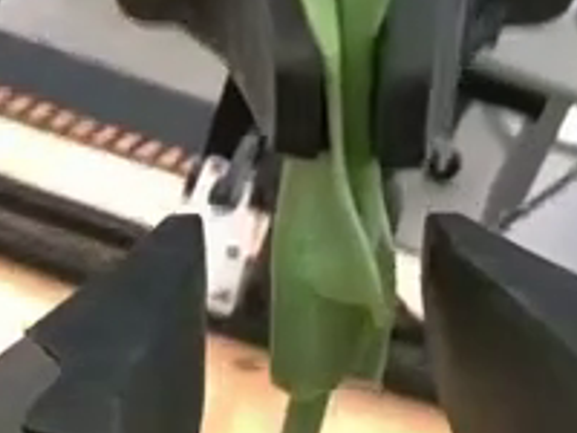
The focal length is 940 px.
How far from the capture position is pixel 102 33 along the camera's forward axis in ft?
9.79

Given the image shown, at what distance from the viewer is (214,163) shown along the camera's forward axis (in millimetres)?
755

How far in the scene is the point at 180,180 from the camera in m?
0.75

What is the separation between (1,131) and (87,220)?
13.7 cm

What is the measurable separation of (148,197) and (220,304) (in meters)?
0.14

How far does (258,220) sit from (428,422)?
0.19 m

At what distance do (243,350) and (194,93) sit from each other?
2.26 meters

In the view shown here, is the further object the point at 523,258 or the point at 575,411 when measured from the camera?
the point at 523,258

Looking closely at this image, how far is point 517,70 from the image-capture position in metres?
1.12

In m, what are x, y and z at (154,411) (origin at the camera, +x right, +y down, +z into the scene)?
(-0.011, 0.015, 0.075)

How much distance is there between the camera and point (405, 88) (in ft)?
0.27

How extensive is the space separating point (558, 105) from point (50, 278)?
735 mm

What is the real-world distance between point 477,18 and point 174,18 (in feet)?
0.15

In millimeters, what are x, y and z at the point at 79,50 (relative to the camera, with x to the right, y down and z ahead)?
(-646, -511, 2812)

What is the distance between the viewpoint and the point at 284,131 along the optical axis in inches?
3.26

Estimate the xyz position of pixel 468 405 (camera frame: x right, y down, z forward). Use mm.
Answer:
(17, 18, 95)

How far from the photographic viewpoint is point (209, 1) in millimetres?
133

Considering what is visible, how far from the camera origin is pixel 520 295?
0.08 metres

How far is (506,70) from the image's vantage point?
1.12 metres
